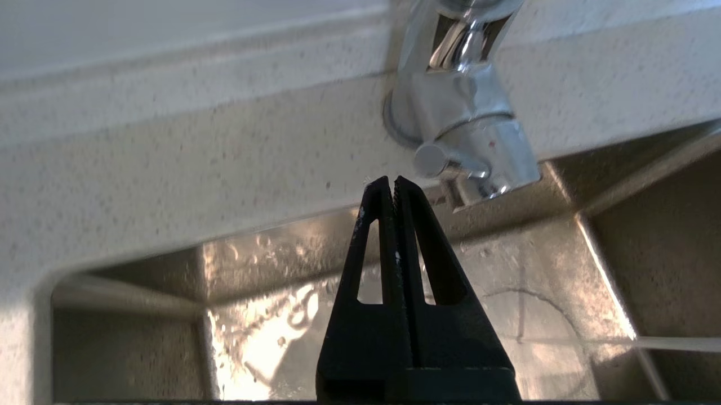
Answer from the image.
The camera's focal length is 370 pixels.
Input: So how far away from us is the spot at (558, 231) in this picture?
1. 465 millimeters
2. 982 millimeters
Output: 1.
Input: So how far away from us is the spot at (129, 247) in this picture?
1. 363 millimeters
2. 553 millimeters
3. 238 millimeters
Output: 3.
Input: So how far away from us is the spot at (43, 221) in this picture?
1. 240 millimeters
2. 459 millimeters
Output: 1.
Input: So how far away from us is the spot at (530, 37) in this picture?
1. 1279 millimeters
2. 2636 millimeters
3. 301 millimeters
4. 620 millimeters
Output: 3.
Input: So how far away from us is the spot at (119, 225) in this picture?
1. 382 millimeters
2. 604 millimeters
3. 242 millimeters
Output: 3.
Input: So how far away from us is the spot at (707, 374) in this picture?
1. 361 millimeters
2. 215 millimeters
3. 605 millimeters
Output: 1.
